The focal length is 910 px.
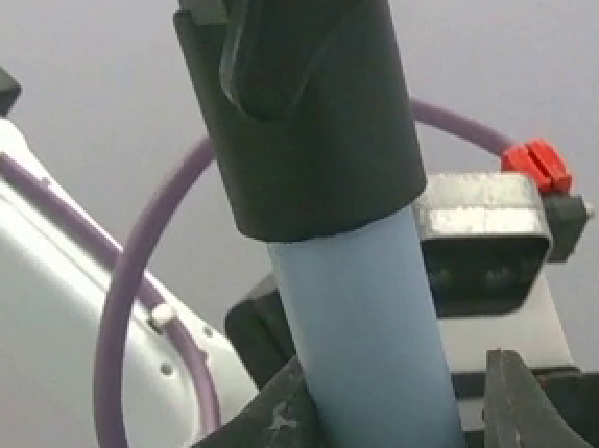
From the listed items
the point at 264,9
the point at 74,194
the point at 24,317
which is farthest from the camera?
the point at 74,194

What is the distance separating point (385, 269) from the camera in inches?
4.48

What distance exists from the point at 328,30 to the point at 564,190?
16.2 centimetres

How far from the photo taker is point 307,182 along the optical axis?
0.361ft

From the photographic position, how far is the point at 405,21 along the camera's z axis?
67.2cm

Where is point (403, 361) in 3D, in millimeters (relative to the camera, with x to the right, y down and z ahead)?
(14, 18, 118)

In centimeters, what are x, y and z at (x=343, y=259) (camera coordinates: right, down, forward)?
(0.6, 0.4, 11.3)

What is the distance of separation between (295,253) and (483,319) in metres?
0.159

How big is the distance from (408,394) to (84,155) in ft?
2.119

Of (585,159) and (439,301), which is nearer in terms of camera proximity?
(439,301)

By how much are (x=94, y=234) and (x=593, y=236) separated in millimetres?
441

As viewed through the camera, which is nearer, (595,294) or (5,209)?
(5,209)

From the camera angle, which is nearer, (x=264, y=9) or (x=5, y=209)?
(x=264, y=9)

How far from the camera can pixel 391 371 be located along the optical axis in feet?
0.386

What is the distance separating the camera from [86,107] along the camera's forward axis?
724 mm

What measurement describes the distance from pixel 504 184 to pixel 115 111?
0.518 m

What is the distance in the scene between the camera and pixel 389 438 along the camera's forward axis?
12.0 cm

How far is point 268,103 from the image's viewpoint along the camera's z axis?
10.8 cm

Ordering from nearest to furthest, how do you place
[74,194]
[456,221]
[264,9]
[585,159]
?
1. [264,9]
2. [456,221]
3. [585,159]
4. [74,194]

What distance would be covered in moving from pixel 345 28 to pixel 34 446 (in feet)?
2.588

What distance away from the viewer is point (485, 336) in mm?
260

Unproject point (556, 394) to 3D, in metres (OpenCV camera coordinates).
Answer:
(0.073, 0.049, 0.249)

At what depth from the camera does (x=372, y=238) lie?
4.43 inches
